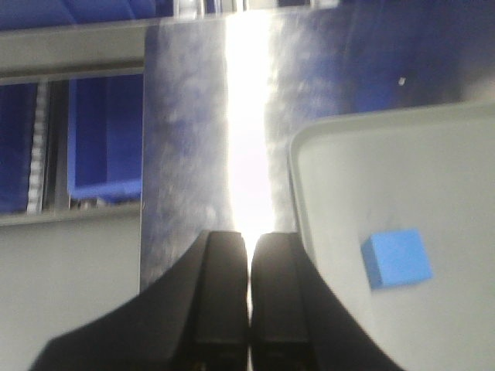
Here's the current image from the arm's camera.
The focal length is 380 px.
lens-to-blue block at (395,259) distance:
270 mm.
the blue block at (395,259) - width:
44 mm.
